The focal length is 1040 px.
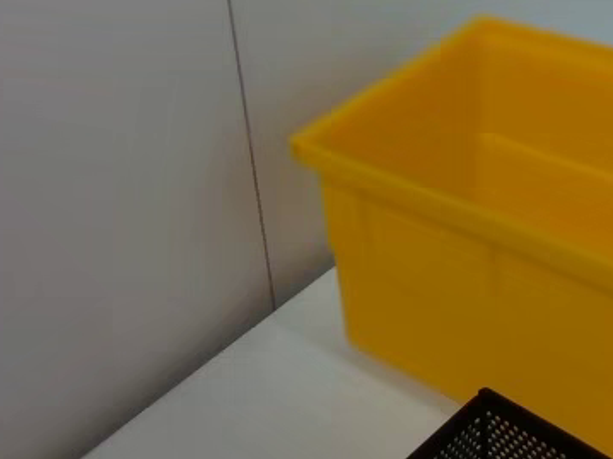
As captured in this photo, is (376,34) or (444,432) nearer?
(444,432)

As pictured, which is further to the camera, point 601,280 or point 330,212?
point 330,212

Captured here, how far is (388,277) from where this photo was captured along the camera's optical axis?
1.435 feet

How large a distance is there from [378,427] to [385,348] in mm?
36

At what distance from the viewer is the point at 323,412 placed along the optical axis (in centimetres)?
46.8

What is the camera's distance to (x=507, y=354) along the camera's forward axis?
1.355ft

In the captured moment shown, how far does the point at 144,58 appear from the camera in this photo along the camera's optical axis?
0.421m

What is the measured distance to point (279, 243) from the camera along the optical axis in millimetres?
527

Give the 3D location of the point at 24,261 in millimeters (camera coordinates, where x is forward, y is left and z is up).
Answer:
(417, 112, -13)

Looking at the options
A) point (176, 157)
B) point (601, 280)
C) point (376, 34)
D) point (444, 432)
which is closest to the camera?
point (444, 432)

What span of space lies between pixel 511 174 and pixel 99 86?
0.216m

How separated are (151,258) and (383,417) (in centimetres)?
12.4

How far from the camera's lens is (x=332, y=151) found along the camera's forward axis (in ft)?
1.425

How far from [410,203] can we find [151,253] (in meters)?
0.133

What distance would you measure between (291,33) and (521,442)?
9.23 inches

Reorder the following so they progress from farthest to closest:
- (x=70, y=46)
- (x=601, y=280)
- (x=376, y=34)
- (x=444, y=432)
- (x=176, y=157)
(x=376, y=34) → (x=176, y=157) → (x=70, y=46) → (x=601, y=280) → (x=444, y=432)

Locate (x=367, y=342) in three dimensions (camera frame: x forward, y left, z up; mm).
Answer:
(482, -28, -52)

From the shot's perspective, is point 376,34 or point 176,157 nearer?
point 176,157

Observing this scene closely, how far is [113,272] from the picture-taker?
453mm

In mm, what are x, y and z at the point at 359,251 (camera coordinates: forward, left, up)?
(441, -22, -9)

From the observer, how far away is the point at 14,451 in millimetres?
451

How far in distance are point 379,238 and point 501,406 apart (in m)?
0.124

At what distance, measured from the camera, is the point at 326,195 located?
1.421 feet
